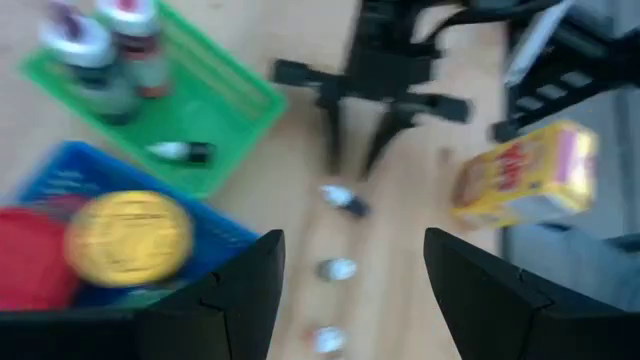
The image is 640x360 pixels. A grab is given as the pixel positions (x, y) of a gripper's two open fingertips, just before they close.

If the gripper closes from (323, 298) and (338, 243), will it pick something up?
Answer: Yes

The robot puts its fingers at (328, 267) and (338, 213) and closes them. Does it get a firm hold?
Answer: No

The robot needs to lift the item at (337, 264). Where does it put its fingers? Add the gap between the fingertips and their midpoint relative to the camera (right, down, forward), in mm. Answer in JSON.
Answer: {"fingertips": [[330, 249], [331, 290]], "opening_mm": 36, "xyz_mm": [7, 77, 290]}

